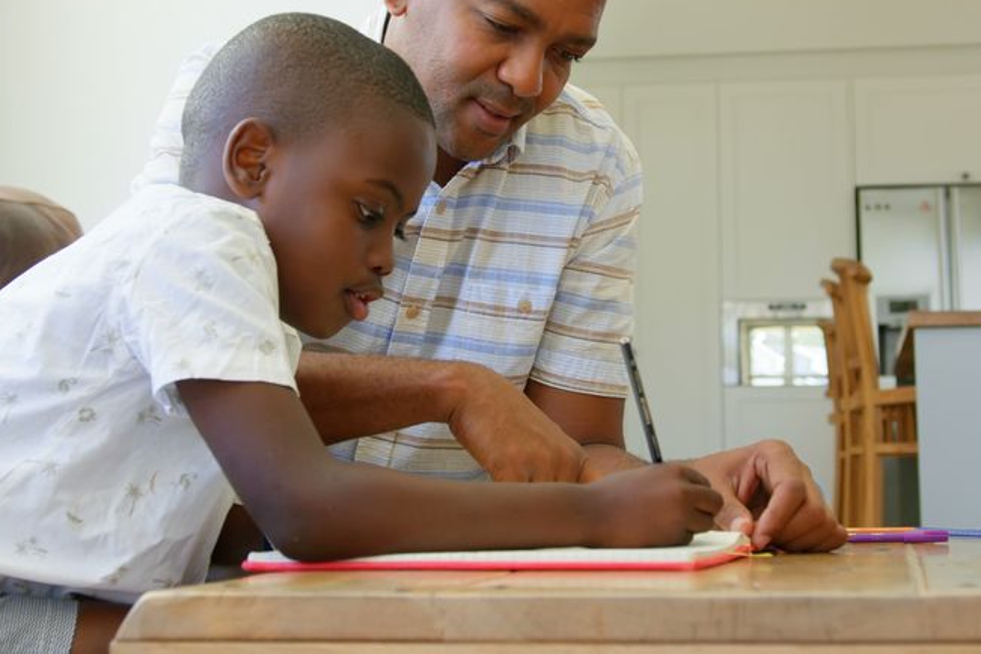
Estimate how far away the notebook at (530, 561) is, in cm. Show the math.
Endpoints: (245, 571), (751, 548)
Physical size ≈ 25.4 cm
Apparent size = √((751 - 245)² + (571 - 548)²) = 507 px
Focal length ≈ 1560 px
Depth = focal length × physical size / apparent size = 1560 × 25.4 / 507 = 78.2 cm
